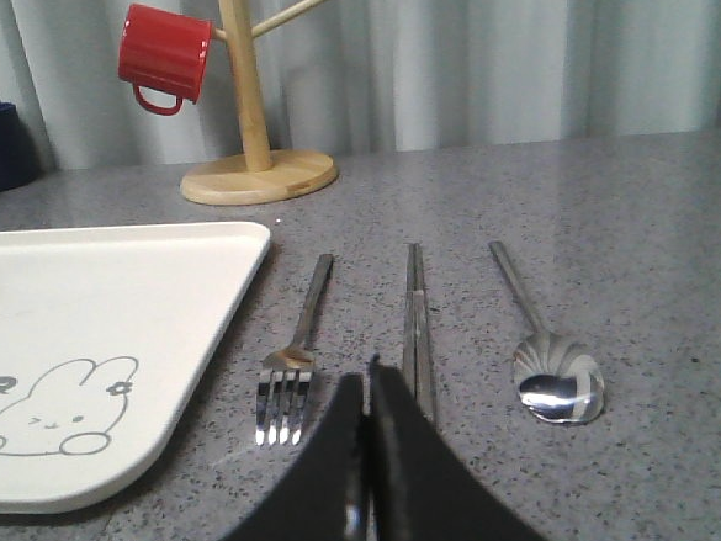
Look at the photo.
* **depth at the surface at 623,505 (millimeters):** 210
* **measured distance the surface at 590,113 to the surface at 615,493 (millimeters):** 513
* **the surface at 407,265–the surface at 358,78 distance (millimeters):** 316
* **d(the surface at 504,170, the surface at 307,311) (millimeters):** 295
* **farther one between the surface at 307,311 and the surface at 615,493:** surface at 307,311
